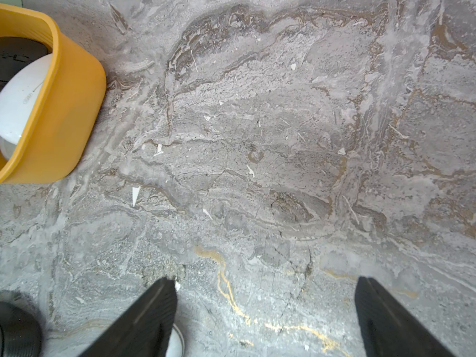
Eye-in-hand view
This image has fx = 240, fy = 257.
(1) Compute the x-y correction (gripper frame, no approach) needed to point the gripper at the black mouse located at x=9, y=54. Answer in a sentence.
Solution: Shift 31.4 centimeters to the left and 6.0 centimeters up.
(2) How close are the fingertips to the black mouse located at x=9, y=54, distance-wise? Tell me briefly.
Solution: About 40.2 centimeters straight-line.
